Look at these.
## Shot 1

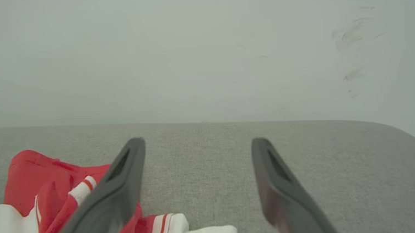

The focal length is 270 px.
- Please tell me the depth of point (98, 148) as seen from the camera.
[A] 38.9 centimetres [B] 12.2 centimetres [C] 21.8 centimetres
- [A]
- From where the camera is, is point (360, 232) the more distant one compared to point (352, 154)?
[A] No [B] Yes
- [A]
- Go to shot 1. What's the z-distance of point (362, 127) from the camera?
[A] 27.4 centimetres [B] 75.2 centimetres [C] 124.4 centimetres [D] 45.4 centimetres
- [D]
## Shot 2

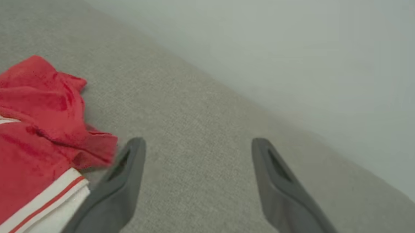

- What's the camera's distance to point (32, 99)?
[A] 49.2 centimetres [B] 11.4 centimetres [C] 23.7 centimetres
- [C]
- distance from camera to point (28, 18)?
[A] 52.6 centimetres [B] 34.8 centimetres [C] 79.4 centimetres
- [B]
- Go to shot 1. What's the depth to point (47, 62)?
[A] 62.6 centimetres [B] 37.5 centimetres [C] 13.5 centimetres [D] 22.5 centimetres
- [A]
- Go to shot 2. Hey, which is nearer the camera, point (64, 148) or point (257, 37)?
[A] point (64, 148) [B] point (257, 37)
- [A]
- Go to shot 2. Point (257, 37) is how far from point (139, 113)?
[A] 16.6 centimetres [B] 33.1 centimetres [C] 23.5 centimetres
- [B]
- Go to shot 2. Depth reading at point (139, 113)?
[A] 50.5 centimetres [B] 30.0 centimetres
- [B]
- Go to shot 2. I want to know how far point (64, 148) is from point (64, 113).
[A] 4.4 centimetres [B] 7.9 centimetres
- [A]
